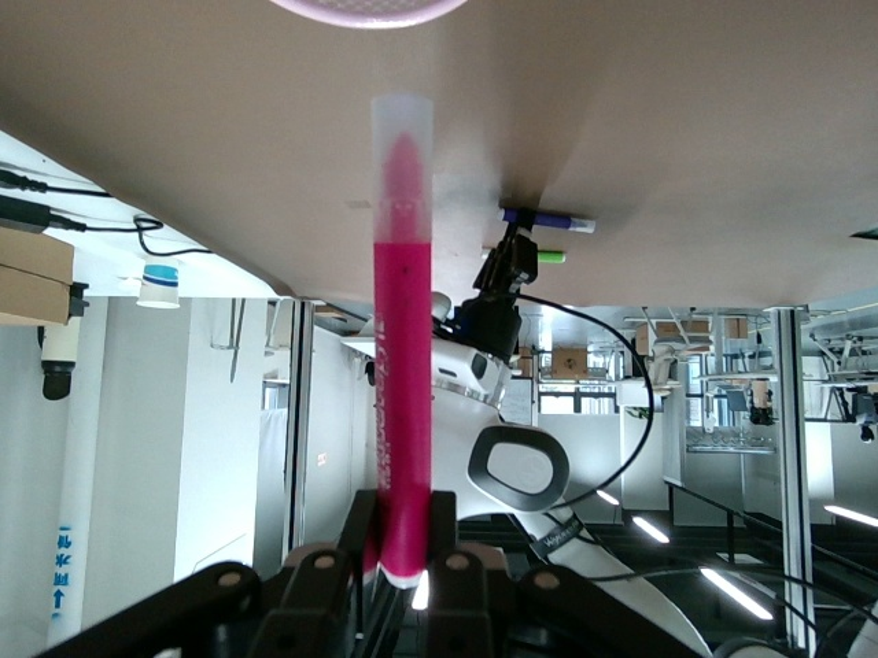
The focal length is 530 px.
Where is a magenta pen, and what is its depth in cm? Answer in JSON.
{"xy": [402, 355], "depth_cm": 13.8}
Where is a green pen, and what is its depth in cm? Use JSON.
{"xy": [549, 257], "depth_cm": 80.0}
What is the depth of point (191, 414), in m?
2.397
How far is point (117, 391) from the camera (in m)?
2.377
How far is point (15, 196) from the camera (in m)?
0.626
